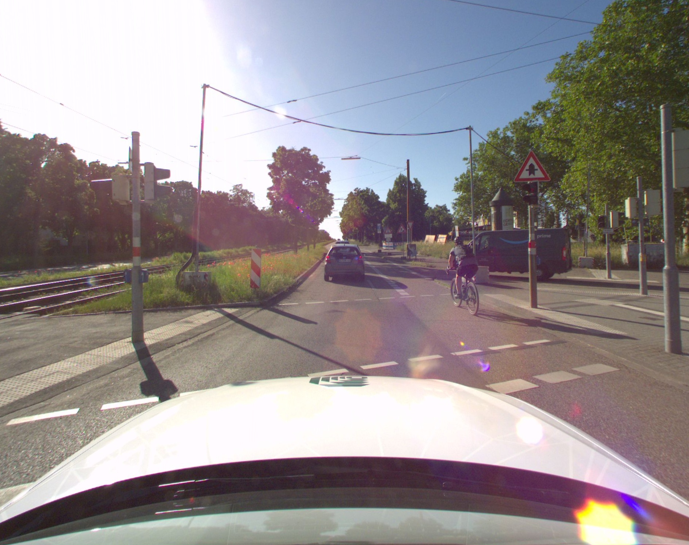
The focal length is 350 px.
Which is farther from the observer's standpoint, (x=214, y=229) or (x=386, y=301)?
(x=214, y=229)

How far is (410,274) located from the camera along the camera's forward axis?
17774 millimetres

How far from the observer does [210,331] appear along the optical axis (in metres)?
6.47

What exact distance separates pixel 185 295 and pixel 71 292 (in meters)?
6.23

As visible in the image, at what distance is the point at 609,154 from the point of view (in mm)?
22229

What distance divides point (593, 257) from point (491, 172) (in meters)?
28.3

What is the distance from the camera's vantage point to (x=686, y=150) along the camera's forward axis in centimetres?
511

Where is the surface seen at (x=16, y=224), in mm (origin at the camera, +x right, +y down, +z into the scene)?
(-40235, -5792, 41807)

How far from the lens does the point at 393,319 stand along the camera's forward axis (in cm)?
734

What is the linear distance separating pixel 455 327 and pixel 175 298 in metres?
6.37

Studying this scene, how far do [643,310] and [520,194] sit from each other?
154 ft

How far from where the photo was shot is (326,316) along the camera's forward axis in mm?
7730

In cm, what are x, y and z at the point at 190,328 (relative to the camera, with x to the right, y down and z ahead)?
(-284, 100, 652)

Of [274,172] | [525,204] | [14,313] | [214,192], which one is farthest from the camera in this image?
[214,192]

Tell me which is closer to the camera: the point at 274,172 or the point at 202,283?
the point at 202,283

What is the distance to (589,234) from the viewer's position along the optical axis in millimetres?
21141

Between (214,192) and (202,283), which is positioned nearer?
(202,283)

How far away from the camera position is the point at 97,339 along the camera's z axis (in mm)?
5648

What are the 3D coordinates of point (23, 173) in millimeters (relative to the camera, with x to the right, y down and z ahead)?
(-28570, -8649, 29967)

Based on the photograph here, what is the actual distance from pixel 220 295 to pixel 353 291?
4.24m

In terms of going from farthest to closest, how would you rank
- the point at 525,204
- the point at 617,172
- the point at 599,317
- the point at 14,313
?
the point at 525,204
the point at 617,172
the point at 14,313
the point at 599,317

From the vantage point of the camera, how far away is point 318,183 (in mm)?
27499

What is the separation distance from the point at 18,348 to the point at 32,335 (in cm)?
98
